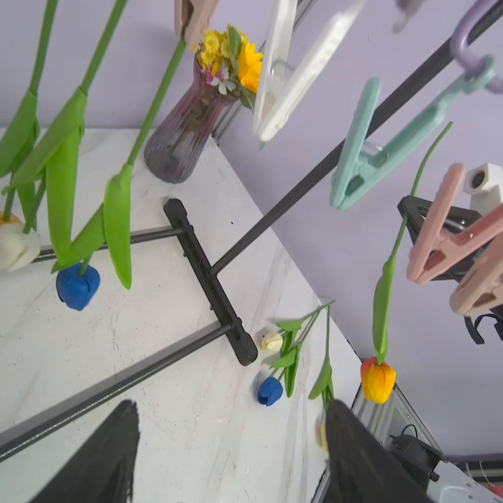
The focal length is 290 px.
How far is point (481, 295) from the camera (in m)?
0.177
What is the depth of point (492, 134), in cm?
50.3
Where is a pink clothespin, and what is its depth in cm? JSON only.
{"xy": [194, 25], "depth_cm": 14.3}
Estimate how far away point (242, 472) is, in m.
0.407
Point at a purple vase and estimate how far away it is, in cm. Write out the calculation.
Location: (174, 147)
Endpoints: (155, 175), (211, 85)
Apparent size = √((211 - 155)² + (175 - 85)²) = 106 px
Actual size ≈ 20.0 cm
Distance from the camera = focal length · actual size / apparent size = 290 · 20.0 / 106 = 54.7 cm
